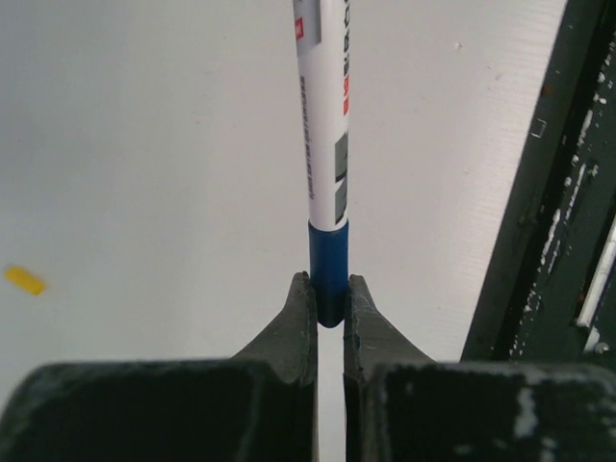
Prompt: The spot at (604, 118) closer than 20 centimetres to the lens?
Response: no

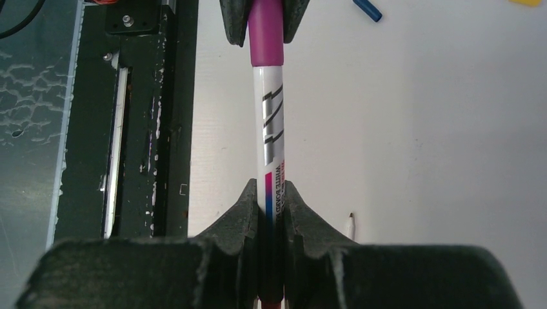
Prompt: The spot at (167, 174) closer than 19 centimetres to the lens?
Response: no

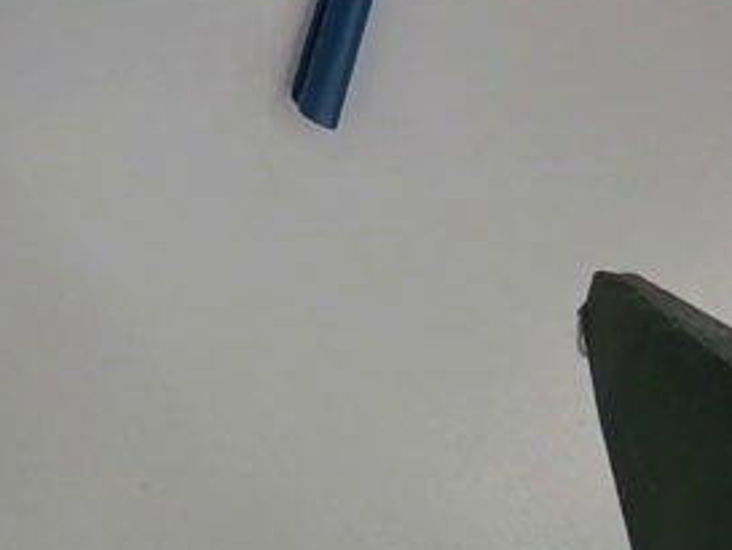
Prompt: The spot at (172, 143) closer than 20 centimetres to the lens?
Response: no

